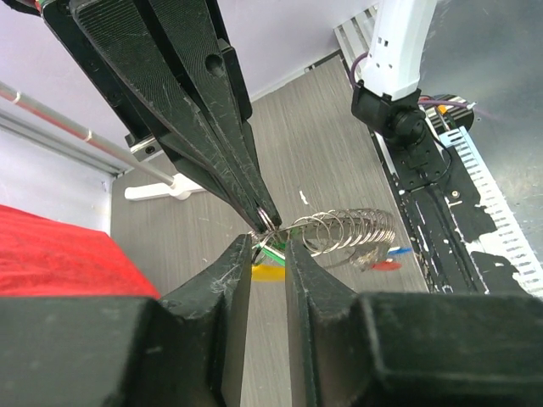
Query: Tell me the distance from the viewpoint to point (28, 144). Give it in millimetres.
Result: About 788mm
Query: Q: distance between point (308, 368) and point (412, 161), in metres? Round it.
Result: About 0.52m
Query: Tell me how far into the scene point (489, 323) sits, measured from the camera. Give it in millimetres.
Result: About 33mm
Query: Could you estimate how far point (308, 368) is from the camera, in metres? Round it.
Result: About 0.07m
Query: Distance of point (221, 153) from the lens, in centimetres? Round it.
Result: About 15cm
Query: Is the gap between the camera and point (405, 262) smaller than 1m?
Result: Yes
